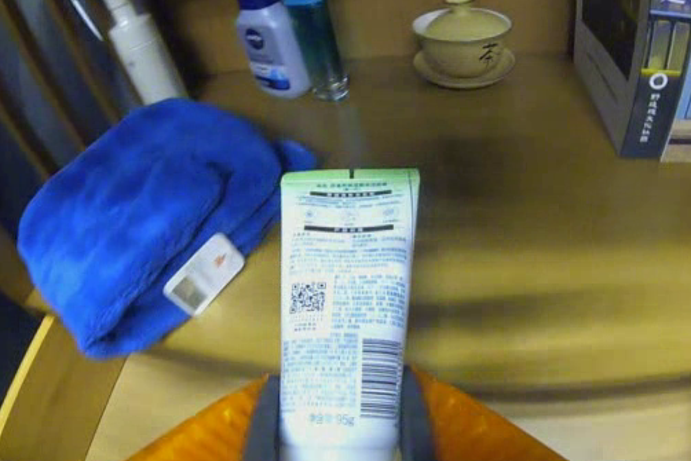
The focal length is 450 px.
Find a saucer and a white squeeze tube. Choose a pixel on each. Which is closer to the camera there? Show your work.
Saucer: pixel (472, 83), depth ~ 36.0 cm
White squeeze tube: pixel (344, 296), depth ~ 12.1 cm
Comparison: 12.1 < 36.0
Answer: white squeeze tube
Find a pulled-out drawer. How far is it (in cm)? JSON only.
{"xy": [618, 439], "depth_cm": 24.0}
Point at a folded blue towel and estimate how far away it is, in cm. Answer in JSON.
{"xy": [142, 219], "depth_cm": 22.8}
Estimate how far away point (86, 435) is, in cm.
30.2
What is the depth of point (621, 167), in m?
0.272
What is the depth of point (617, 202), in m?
0.250
